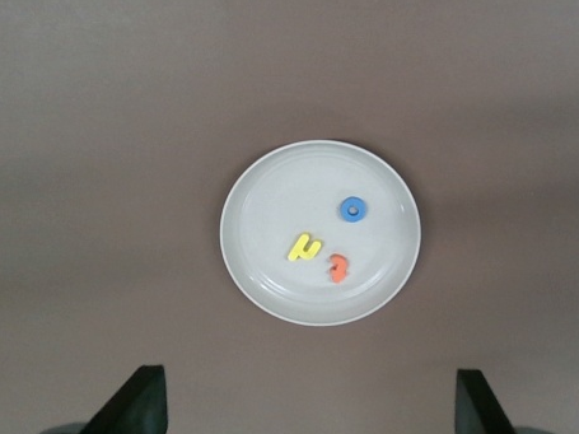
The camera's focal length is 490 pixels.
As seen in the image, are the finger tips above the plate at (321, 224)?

no

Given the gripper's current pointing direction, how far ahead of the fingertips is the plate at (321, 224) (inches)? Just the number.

13.5

